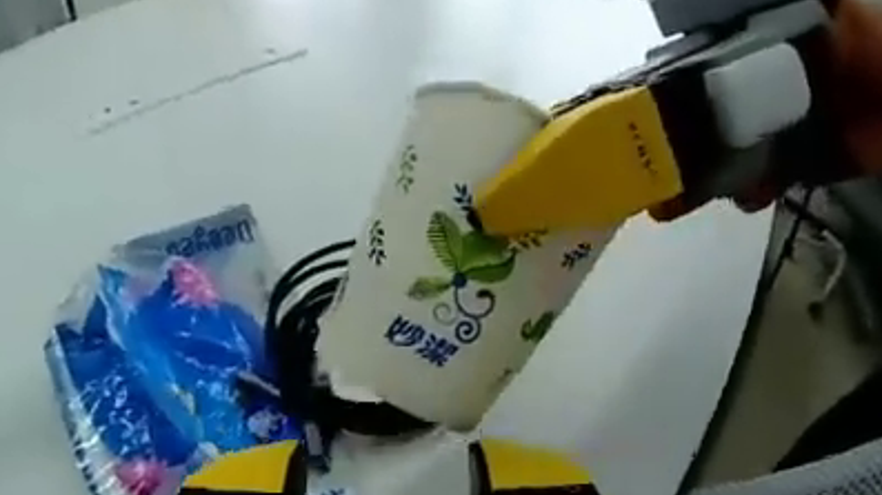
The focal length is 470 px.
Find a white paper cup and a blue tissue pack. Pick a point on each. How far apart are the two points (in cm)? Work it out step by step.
White paper cup: at (447, 305), depth: about 10.9 cm
Blue tissue pack: at (149, 342), depth: about 21.0 cm
Offset in the image plane: about 13.9 cm
Depth offset = 21.0 - 10.9 = 10.1 cm
Distance = sqrt(offset in the image plane^2 + depth offset^2) = sqrt(13.9^2 + 10.1^2) = 17.2 cm
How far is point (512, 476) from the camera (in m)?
0.092
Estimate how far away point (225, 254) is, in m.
0.281
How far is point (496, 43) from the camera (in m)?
0.638
